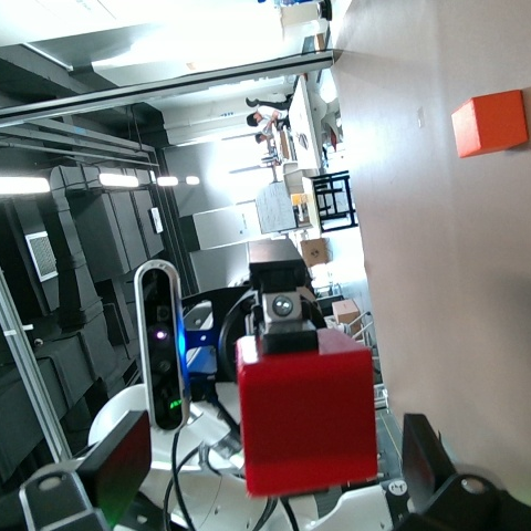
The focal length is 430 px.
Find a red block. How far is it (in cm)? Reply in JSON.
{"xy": [308, 408], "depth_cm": 16.0}
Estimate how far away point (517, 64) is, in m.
0.39
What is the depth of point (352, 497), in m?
0.80
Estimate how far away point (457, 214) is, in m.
0.59
